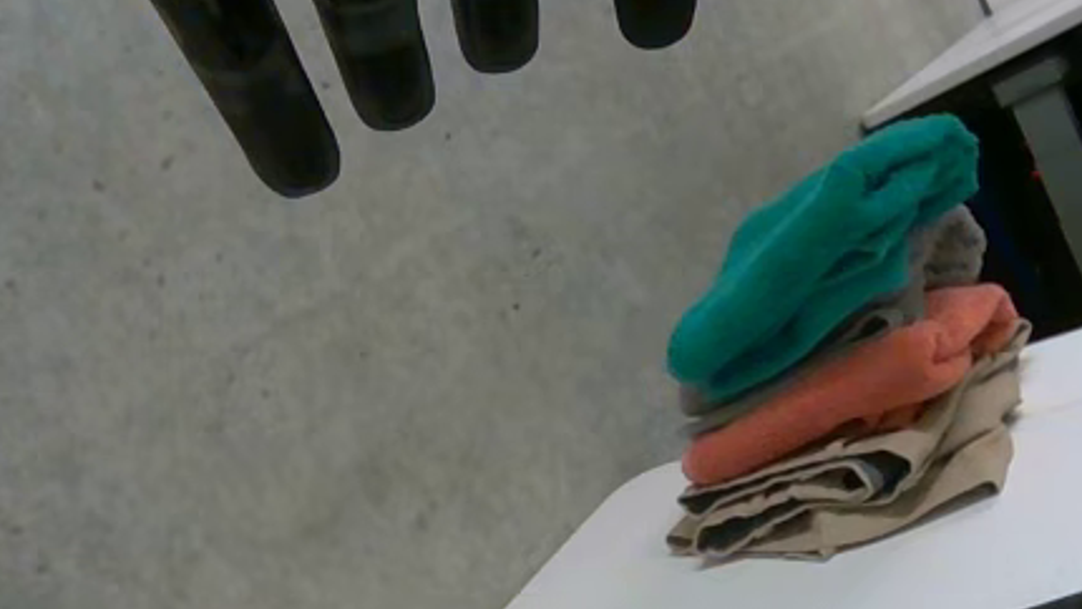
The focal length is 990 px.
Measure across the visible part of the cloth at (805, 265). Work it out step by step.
Real size ≈ 23.6 cm
Edges: (669, 364), (975, 143)
Size in pixels = √((975 - 669)² + (364 - 143)²) = 377 px
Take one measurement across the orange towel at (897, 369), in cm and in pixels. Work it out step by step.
Real size ≈ 23.2 cm
Edges: (717, 483), (1009, 300)
Size in pixels = √((1009 - 717)² + (483 - 300)²) = 345 px
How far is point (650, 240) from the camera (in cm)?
118.5
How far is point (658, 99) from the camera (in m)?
1.274
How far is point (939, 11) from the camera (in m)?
2.308
